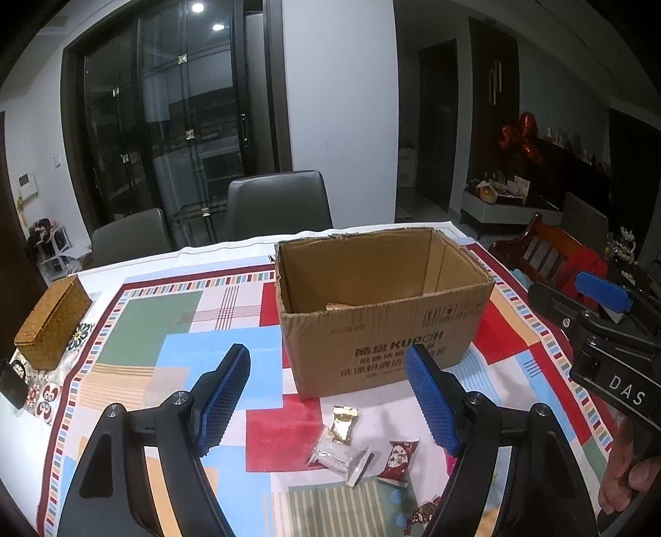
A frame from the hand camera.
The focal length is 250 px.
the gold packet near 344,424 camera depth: 26.4 cm
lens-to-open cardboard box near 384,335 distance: 24.3 cm
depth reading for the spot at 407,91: 267.3 cm
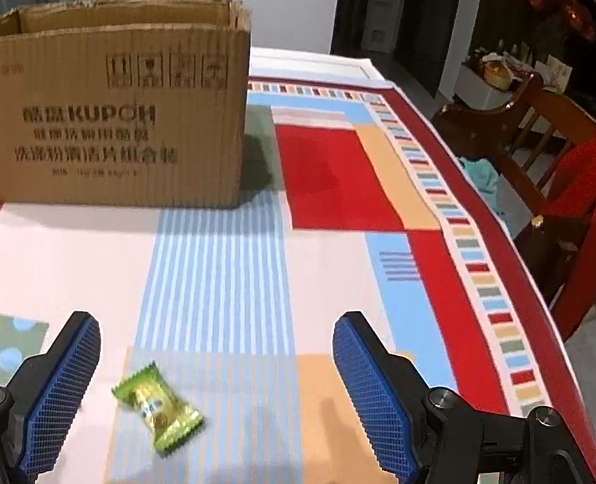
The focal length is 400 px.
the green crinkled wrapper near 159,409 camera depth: 18.8 cm
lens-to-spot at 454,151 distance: 77.0 cm
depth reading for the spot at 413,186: 40.3 cm
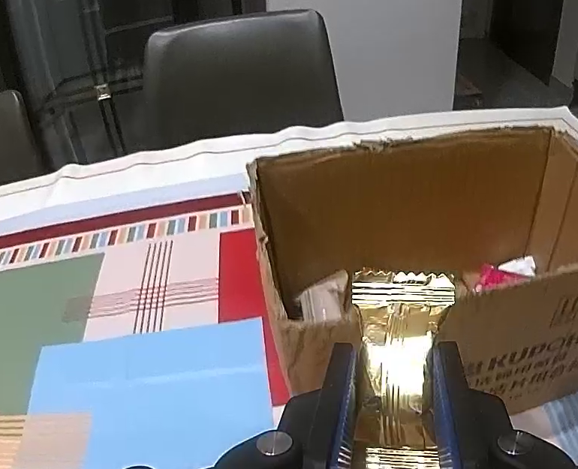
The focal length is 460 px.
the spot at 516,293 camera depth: 18.8 cm
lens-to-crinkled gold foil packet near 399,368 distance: 11.0 cm
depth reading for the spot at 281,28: 83.7 cm
